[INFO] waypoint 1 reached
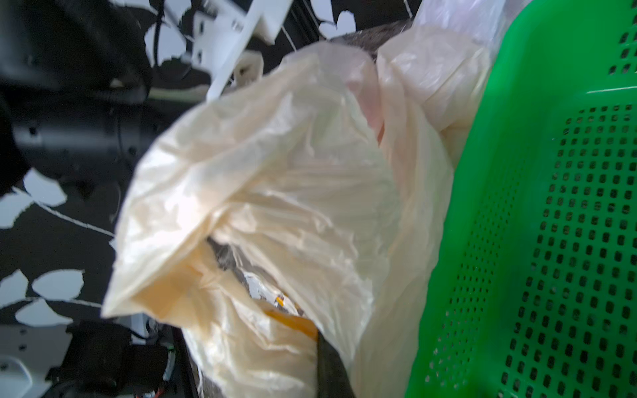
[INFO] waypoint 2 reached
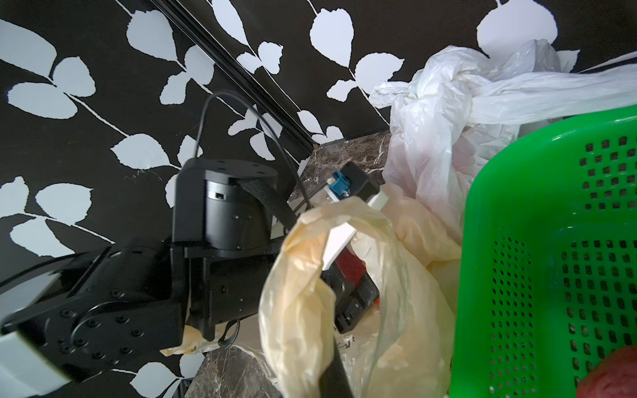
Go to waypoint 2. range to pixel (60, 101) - 439 millimeters.
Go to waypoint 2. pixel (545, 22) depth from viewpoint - 272 millimeters.
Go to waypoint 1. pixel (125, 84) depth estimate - 125 millimeters.
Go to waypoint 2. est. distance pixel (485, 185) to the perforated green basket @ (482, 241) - 48 millimeters.
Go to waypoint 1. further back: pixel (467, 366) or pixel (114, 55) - Pixel (467, 366).
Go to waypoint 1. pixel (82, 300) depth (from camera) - 531 millimeters.
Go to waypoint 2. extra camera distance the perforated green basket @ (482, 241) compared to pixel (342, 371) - 101 millimeters.
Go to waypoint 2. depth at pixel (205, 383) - 504 millimeters.
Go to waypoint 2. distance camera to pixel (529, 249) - 204 millimeters.
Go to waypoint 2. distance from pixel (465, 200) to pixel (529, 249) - 75 millimeters.
